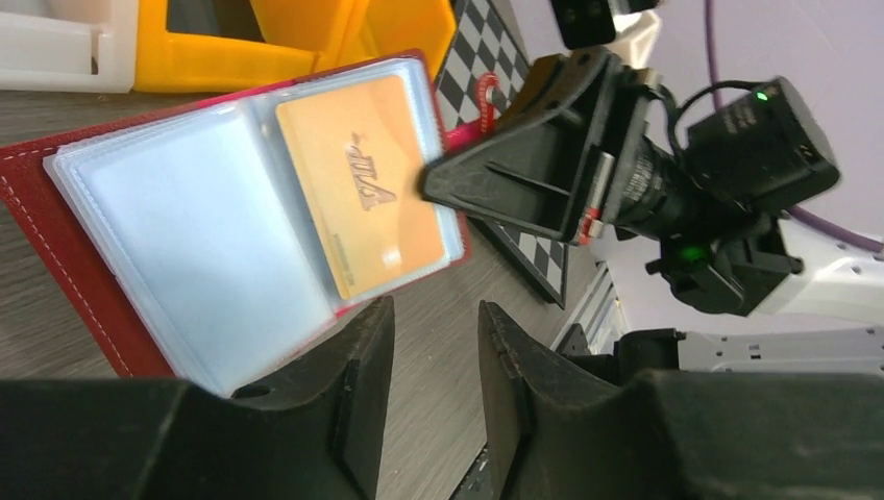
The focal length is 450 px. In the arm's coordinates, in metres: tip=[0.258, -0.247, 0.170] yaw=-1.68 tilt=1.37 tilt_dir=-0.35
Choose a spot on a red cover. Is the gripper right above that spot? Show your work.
Red cover: pixel (28, 195)
Where the gripper would land: (210, 355)
Error right in the image ~ -0.098 m
Error up in the image ~ 0.023 m
Image right, in the arm's axes = (cos(yaw), sin(yaw)) = (cos(-1.68), sin(-1.68)) = (-0.109, -0.994)
Image up, in the arm's axes = (-sin(yaw), cos(yaw)) = (0.994, -0.109)
Move = error right * image right + error up * image up = -0.098 * (-0.109, -0.994) + 0.023 * (0.994, -0.109) = (0.034, 0.095) m
Target = tip + move = (0.258, -0.247) + (0.034, 0.095) = (0.292, -0.152) m
Length of the move = sqrt(0.034**2 + 0.095**2) = 0.101 m
Lined up (within 0.02 m)? 0.101 >= 0.02, so no
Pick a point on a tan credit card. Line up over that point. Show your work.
Tan credit card: pixel (348, 125)
Where the gripper would land: (210, 355)
Error right in the image ~ -0.020 m (measured parallel to the ground, though from here the point appears right of the landing spot)
Error up in the image ~ 0.074 m
Image right, in the arm's axes = (cos(yaw), sin(yaw)) = (cos(-1.68), sin(-1.68)) = (-0.109, -0.994)
Image up, in the arm's axes = (-sin(yaw), cos(yaw)) = (0.994, -0.109)
Move = error right * image right + error up * image up = -0.020 * (-0.109, -0.994) + 0.074 * (0.994, -0.109) = (0.076, 0.012) m
Target = tip + move = (0.258, -0.247) + (0.076, 0.012) = (0.334, -0.235) m
Length of the move = sqrt(0.076**2 + 0.012**2) = 0.077 m
Lined up already (within 0.02 m)? 0.077 >= 0.02, so no
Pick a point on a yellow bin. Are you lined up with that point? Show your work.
Yellow bin: pixel (323, 33)
Where the gripper would land: (210, 355)
Error right in the image ~ 0.003 m
Error up in the image ~ 0.192 m
Image right, in the arm's axes = (cos(yaw), sin(yaw)) = (cos(-1.68), sin(-1.68)) = (-0.109, -0.994)
Image up, in the arm's axes = (-sin(yaw), cos(yaw)) = (0.994, -0.109)
Move = error right * image right + error up * image up = 0.003 * (-0.109, -0.994) + 0.192 * (0.994, -0.109) = (0.191, -0.024) m
Target = tip + move = (0.258, -0.247) + (0.191, -0.024) = (0.449, -0.271) m
Length of the move = sqrt(0.191**2 + (-0.024)**2) = 0.193 m
Lined up (within 0.02 m)? 0.193 >= 0.02, so no
